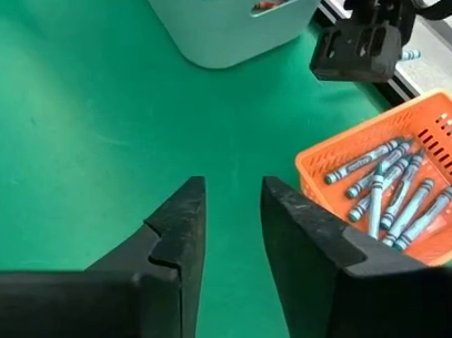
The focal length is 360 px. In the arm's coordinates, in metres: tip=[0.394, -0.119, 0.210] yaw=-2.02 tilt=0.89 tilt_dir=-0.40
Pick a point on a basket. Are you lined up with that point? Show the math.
Basket: at (420, 183)
Going straight down, the gripper lands at: (231, 292)
Gap right in the picture ≈ 0.171 m
Gap up in the picture ≈ 0.089 m
Picture right, in the arm's axes = (cos(yaw), sin(yaw)) = (cos(-2.02), sin(-2.02)) = (-0.434, -0.901)
Picture up, in the arm's axes = (-sin(yaw), cos(yaw)) = (0.901, -0.434)
Move = gap right × picture right + gap up × picture up = 0.171 × (-0.434, -0.901) + 0.089 × (0.901, -0.434) = (0.006, -0.193) m
Goal = tip + move = (0.394, -0.119) + (0.006, -0.193) = (0.400, -0.312) m
Length of the move = √(0.006² + (-0.193)²) = 0.193 m
Lined up (within 0.02 m)? 0.193 ≥ 0.02, so no
